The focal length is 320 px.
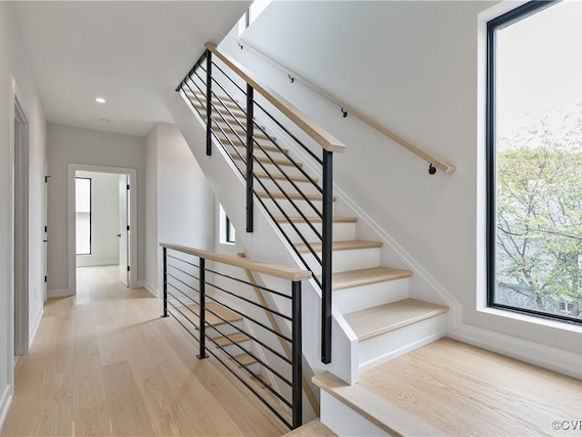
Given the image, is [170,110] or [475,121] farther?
[170,110]

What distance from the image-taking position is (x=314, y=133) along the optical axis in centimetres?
150

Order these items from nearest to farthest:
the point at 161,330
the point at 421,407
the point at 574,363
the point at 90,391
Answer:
the point at 421,407 < the point at 574,363 < the point at 90,391 < the point at 161,330

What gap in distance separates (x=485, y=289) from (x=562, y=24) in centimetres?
155

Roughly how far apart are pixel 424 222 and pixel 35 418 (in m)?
2.64

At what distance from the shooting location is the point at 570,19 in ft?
5.74

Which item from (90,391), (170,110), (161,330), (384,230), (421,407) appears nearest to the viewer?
(421,407)

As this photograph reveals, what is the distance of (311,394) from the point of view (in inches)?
86.6

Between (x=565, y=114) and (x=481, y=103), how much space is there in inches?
16.7

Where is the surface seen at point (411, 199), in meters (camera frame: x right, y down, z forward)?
(0.88, -0.14, 2.36)

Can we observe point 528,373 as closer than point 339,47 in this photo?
Yes

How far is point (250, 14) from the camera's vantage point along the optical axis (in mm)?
4443

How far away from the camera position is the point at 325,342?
1502 millimetres

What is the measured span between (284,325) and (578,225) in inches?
73.5

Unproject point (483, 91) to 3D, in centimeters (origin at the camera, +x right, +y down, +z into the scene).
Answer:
(121, -80, 202)

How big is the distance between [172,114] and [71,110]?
4.90 ft

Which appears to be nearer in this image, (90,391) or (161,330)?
(90,391)

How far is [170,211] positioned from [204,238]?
0.67m

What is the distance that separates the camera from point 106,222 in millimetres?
8087

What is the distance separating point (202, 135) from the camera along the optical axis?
2.96 m

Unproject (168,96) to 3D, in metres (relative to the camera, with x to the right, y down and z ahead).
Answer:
(-1.41, -1.40, 3.66)

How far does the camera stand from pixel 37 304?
329 cm

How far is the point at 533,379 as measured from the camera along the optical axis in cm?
157
